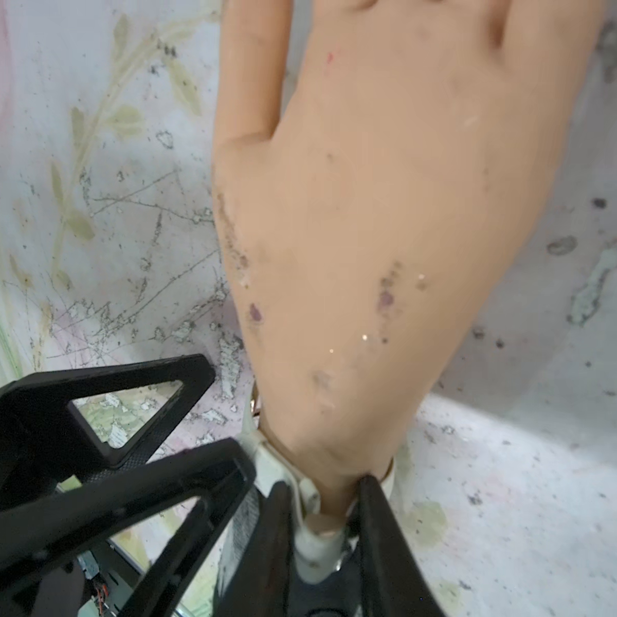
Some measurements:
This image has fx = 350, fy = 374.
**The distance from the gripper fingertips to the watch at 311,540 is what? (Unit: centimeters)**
approximately 1.0cm

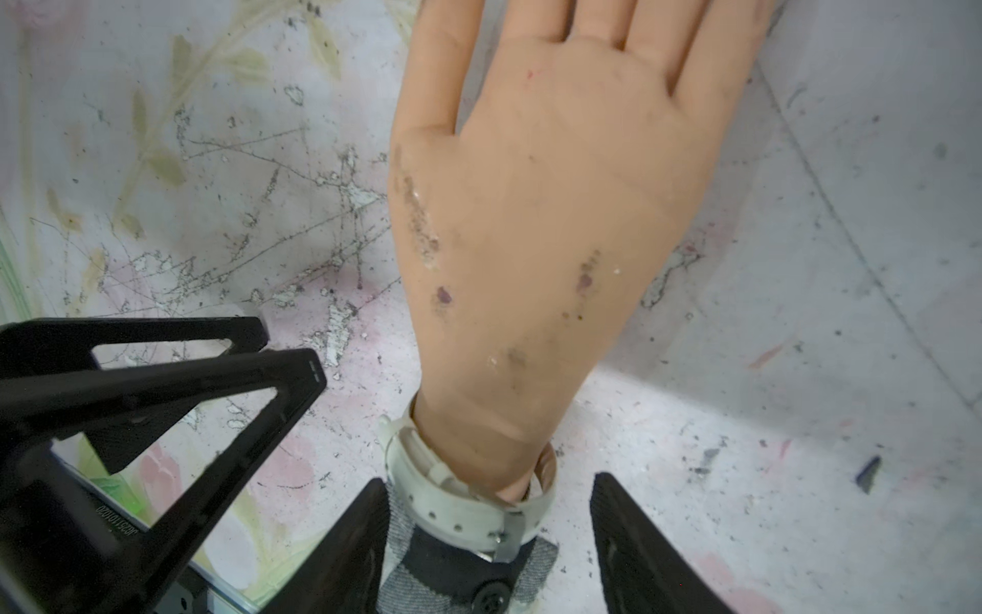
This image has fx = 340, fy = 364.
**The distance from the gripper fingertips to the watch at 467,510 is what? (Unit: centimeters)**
approximately 0.8cm

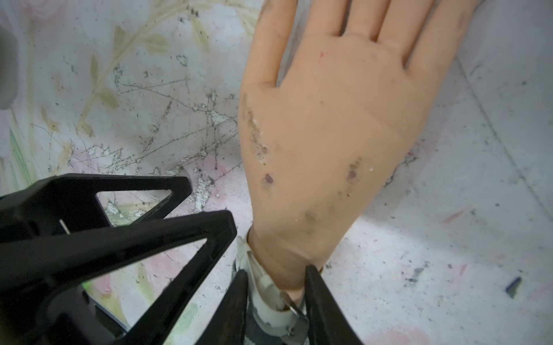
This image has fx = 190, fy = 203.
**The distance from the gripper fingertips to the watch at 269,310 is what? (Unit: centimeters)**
approximately 1.2cm

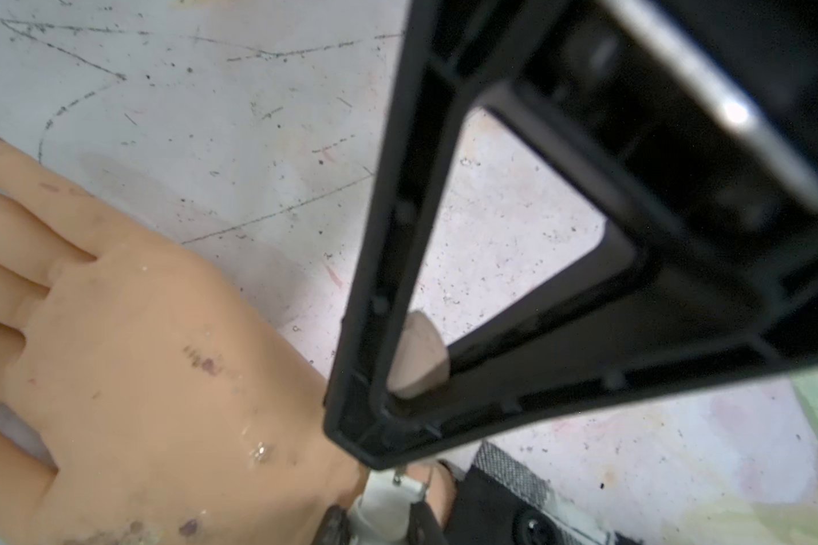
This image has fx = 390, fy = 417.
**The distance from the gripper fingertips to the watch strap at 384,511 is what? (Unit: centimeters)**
approximately 0.7cm

